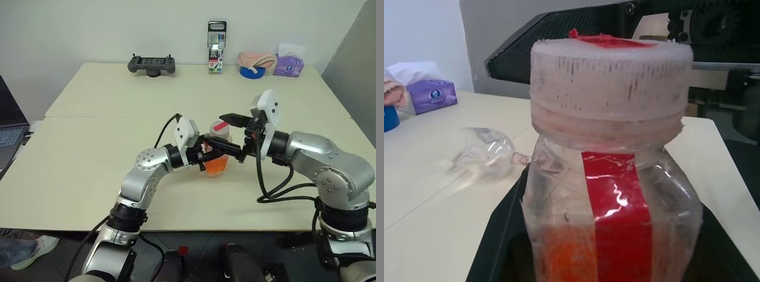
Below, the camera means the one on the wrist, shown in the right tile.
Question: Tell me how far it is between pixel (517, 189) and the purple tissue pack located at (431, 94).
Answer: 0.661m.

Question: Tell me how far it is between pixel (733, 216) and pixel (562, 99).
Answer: 0.291m.

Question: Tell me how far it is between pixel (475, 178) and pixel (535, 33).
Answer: 0.288m.

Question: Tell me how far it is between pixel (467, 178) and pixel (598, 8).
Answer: 0.304m.

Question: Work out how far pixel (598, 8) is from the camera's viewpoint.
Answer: 0.099m.

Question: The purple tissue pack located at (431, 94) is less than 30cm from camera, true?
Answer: No.

